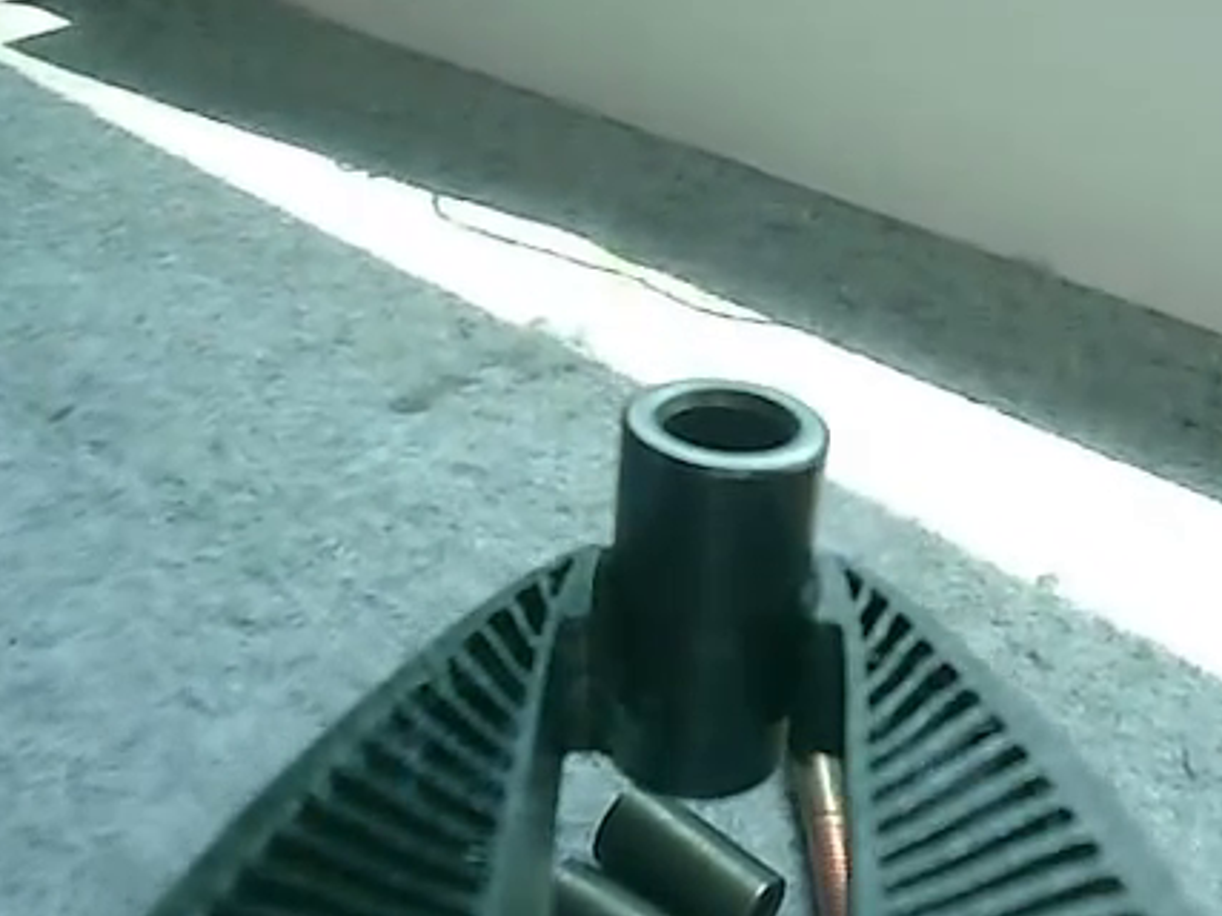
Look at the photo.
In the real world, how wide is the sleeve seen at (714, 568)?
About 1.8 centimeters.
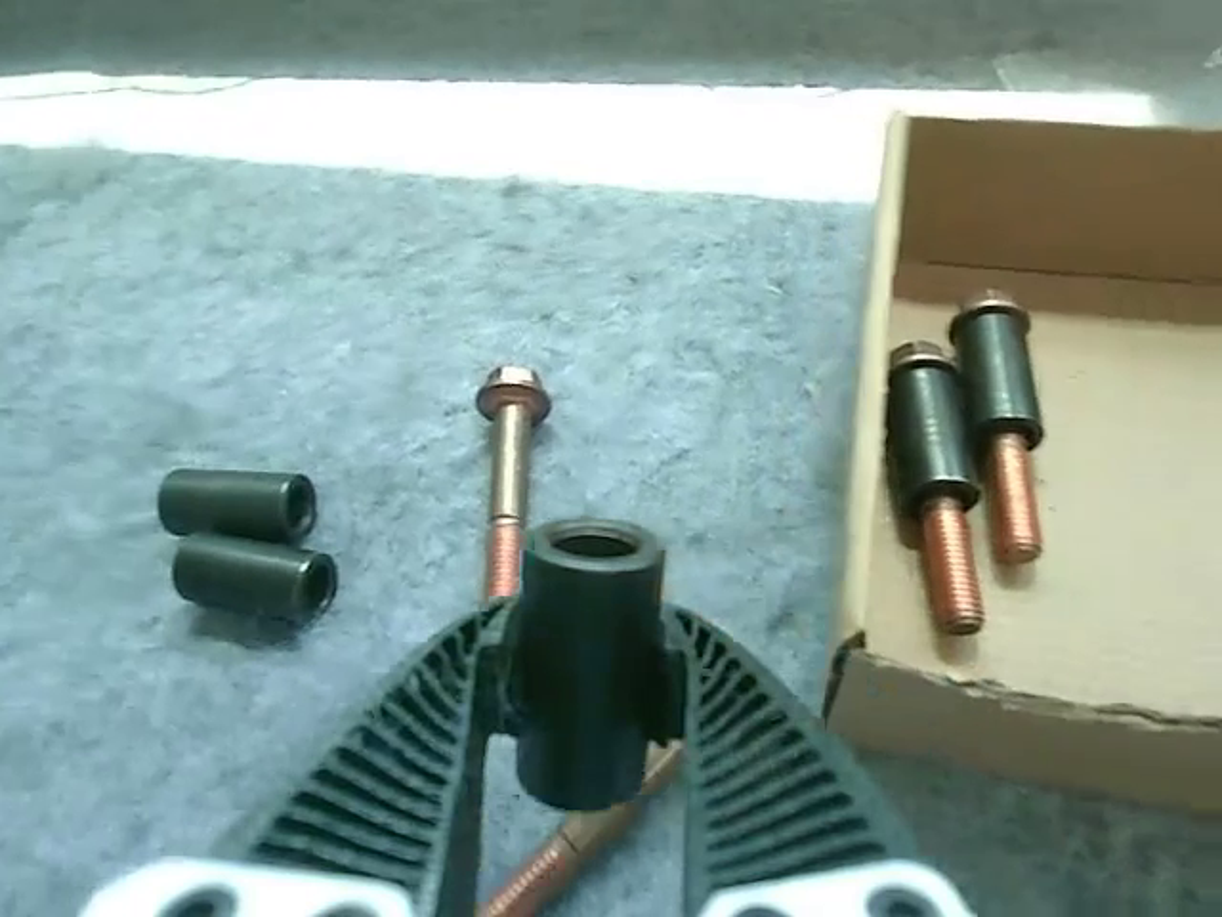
In the real world, how wide is the held sleeve seen at (592, 574)?
About 2.1 centimeters.
